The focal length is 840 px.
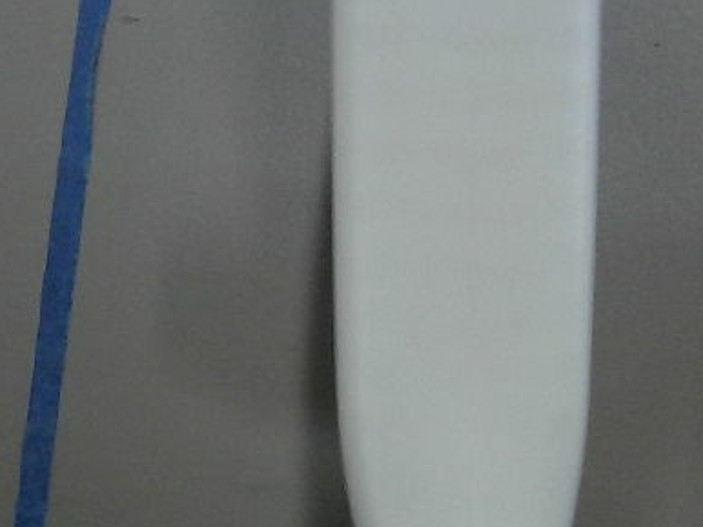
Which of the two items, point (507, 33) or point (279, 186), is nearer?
point (507, 33)

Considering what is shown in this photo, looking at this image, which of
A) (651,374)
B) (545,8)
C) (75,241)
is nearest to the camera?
(545,8)

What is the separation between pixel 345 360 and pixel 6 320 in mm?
182

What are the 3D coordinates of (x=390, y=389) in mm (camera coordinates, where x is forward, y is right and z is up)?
(116, 5, -17)

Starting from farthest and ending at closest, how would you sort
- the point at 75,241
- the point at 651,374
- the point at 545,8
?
the point at 75,241 → the point at 651,374 → the point at 545,8

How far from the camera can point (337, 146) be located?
116mm

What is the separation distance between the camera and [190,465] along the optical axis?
258 mm

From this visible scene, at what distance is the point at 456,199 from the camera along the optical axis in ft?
0.371

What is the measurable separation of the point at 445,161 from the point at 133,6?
0.183 metres

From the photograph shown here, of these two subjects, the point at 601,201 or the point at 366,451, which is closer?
the point at 366,451

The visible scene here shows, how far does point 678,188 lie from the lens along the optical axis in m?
0.242

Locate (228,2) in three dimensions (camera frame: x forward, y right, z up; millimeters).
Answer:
(260, -37, 80)

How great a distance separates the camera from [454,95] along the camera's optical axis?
0.368 ft

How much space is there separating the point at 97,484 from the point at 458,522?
176 mm

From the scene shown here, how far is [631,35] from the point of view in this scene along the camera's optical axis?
244 millimetres

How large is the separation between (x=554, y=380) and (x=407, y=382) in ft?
0.066

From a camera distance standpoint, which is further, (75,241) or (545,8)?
(75,241)

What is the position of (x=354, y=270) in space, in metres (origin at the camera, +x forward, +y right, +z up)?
(0.115, 0.000, -0.001)

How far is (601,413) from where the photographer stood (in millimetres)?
243

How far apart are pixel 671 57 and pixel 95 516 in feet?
0.725

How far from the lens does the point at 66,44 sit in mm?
265

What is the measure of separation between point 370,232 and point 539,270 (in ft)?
0.077

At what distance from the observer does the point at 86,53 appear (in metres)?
0.265
